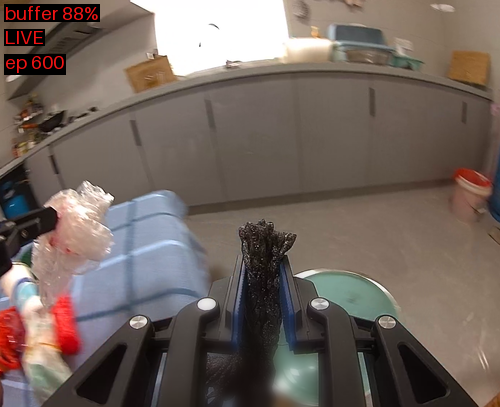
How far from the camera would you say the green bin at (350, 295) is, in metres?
0.339 m
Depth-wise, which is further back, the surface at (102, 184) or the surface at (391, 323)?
the surface at (102, 184)
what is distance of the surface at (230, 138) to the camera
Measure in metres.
1.084 m
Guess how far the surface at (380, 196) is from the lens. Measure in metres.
1.208 m
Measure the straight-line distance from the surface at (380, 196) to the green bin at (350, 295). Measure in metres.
1.093 m
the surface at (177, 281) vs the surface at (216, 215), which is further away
the surface at (216, 215)
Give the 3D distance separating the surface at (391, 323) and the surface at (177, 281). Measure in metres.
0.249 m
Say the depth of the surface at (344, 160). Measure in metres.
1.122 m
